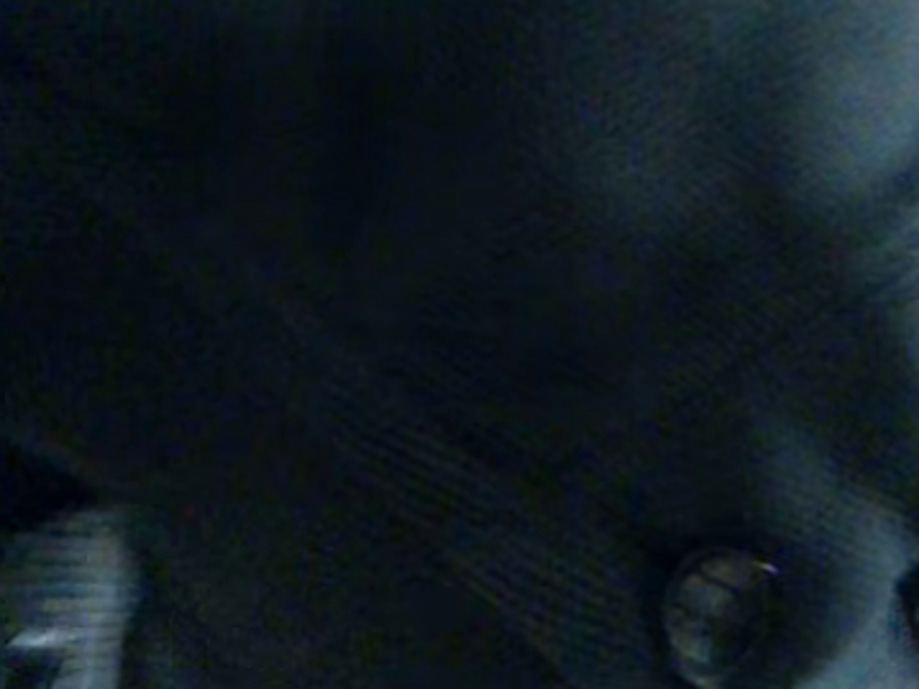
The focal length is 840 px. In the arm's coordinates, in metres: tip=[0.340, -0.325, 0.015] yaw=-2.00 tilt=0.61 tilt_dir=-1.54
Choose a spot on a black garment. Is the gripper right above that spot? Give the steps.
Black garment: at (413, 154)
Going straight down, the gripper lands at: (495, 523)
Gap right in the image ≈ -0.012 m
Gap up in the image ≈ 0.043 m
Image right, in the arm's axes = (cos(yaw), sin(yaw)) = (cos(-2.00), sin(-2.00)) = (-0.416, -0.909)
Image up, in the arm's axes = (-sin(yaw), cos(yaw)) = (0.909, -0.416)
Move = gap right × image right + gap up × image up = -0.012 × (-0.416, -0.909) + 0.043 × (0.909, -0.416) = (0.044, -0.007) m
Goal = tip + move = (0.340, -0.325) + (0.044, -0.007) = (0.384, -0.332) m
Distance to move = √(0.044² + (-0.007)²) = 0.045 m
Lined up (within 0.02 m)? 0.045 ≥ 0.02, so no
